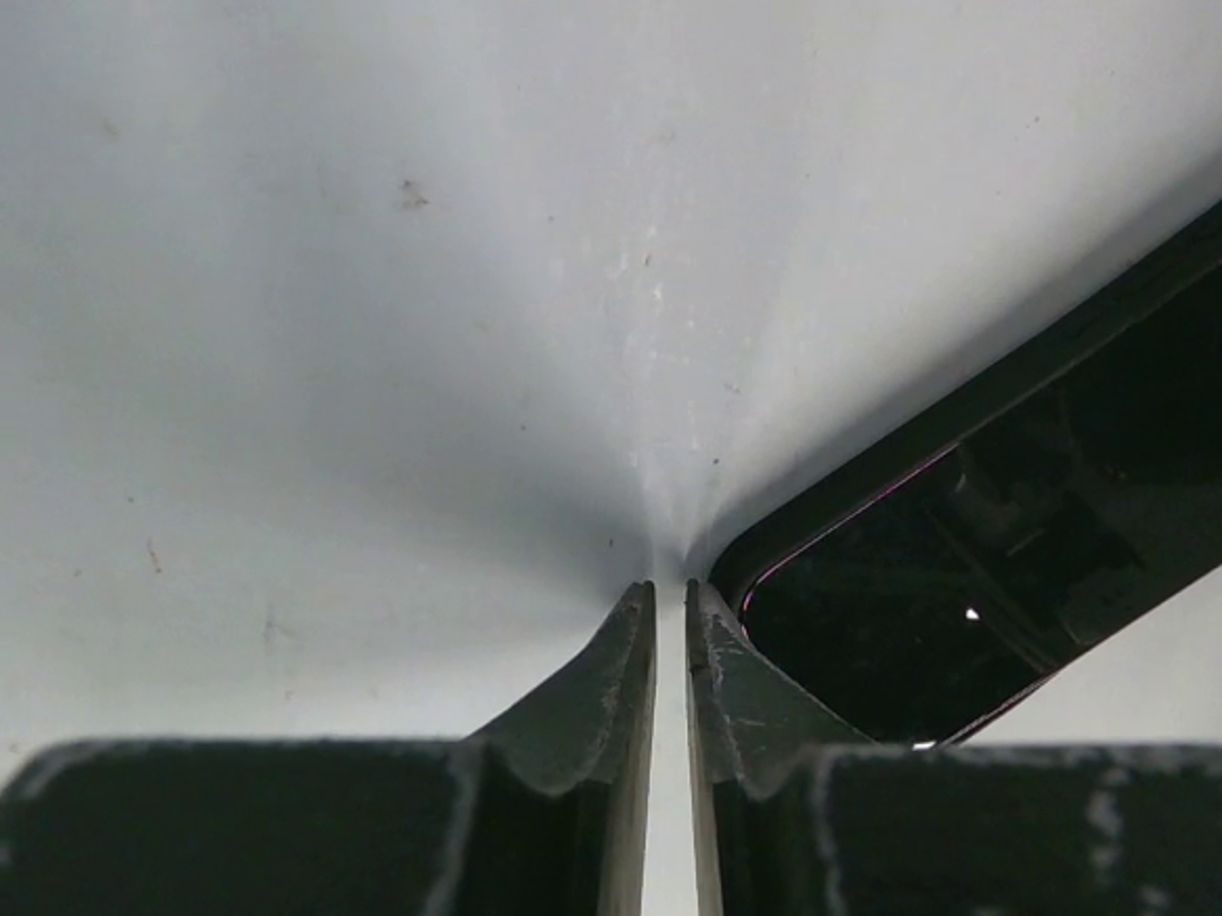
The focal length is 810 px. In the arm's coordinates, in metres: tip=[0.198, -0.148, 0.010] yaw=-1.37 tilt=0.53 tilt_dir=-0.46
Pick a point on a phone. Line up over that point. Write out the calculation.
Phone: at (1070, 491)
Where the gripper would land: (660, 591)
Error right in the picture ≈ 0.078 m
Error up in the picture ≈ 0.014 m
Picture right, in the arm's axes = (cos(yaw), sin(yaw)) = (cos(-1.37), sin(-1.37)) = (0.199, -0.980)
Picture up, in the arm's axes = (-sin(yaw), cos(yaw)) = (0.980, 0.199)
Move = error right * picture right + error up * picture up = 0.078 * (0.199, -0.980) + 0.014 * (0.980, 0.199) = (0.029, -0.074) m
Target = tip + move = (0.198, -0.148) + (0.029, -0.074) = (0.227, -0.222) m
Distance to move = sqrt(0.029^2 + (-0.074)^2) = 0.079 m
Already lined up (within 0.02 m)? 0.079 >= 0.02, so no
